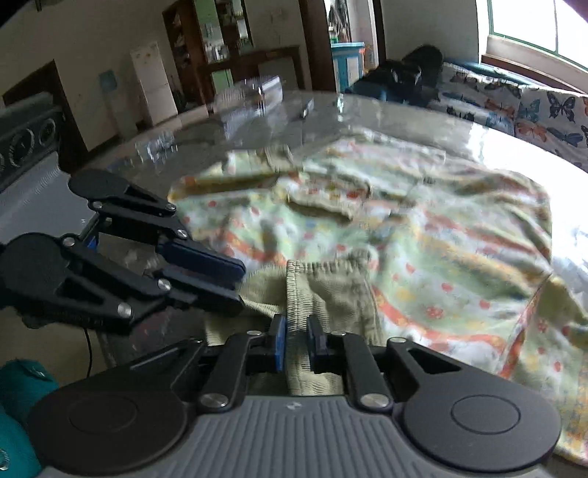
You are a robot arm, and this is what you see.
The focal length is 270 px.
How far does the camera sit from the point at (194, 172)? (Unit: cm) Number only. 40.5
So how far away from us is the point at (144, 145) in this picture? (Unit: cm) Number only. 54.3
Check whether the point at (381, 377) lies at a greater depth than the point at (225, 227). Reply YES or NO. NO
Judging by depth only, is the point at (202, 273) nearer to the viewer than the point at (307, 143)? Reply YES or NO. YES
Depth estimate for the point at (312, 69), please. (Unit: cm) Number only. 232.3
